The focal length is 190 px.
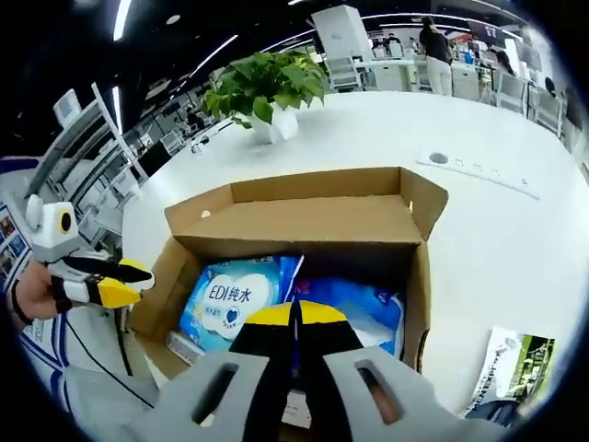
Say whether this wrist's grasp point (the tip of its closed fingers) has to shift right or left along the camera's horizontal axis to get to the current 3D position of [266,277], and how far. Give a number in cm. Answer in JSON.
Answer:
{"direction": "left", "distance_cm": 3.9}

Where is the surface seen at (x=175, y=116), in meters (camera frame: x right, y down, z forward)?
(-3.734, -3.154, 4.588)

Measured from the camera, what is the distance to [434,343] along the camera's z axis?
0.394 ft

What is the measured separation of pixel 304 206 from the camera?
0.26 m

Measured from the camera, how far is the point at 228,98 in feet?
1.40

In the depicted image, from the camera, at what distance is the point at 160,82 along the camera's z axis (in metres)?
3.64

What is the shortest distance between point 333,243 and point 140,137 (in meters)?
6.82

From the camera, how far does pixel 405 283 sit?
0.14 metres

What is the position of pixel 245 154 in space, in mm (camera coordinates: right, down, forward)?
(-164, -208, 598)

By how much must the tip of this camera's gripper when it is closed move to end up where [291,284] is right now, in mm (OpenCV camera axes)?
(-15, 1, 28)

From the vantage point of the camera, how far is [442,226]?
0.660ft

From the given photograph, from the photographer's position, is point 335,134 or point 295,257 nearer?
point 295,257

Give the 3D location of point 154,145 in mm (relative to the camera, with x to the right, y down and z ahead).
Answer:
(-1951, -993, 2025)

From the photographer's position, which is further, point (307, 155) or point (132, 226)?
point (132, 226)

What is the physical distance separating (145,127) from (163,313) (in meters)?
6.67

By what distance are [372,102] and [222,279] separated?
739 mm

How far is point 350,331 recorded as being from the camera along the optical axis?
0.227 feet

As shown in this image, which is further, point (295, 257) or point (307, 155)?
point (307, 155)

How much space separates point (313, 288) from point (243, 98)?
485mm

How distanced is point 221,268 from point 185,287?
7.9 cm

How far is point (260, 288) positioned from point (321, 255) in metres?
0.07

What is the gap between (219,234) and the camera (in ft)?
0.67

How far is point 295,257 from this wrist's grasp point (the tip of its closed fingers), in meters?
0.05

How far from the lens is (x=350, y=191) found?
0.892ft

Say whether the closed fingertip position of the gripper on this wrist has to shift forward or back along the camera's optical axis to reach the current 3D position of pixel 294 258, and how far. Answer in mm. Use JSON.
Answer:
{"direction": "forward", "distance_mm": 41}

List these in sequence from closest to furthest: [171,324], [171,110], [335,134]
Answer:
1. [171,324]
2. [335,134]
3. [171,110]

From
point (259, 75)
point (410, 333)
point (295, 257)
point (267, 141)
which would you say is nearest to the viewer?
point (410, 333)
